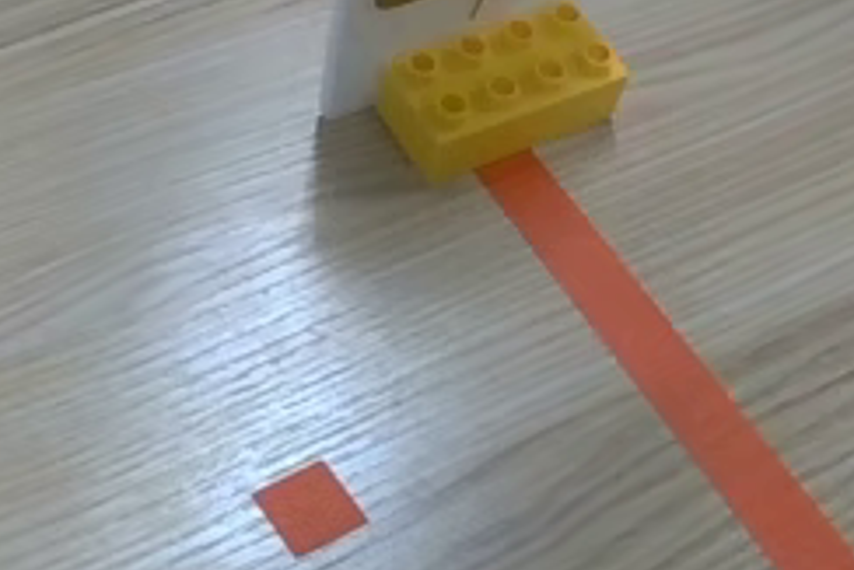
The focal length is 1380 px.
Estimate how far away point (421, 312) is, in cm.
36.0
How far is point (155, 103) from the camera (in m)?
0.396
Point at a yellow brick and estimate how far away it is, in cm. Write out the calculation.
Position in the image: (533, 78)
Edge pixels: (389, 129), (609, 49)
Span in pixels = sqrt((609 - 389)**2 + (129 - 49)**2) = 234 px
Real span ~ 6.7 cm
Distance = focal length * real span / span in pixels = 1380 * 6.7 / 234 = 39.5 cm
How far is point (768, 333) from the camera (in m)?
0.362
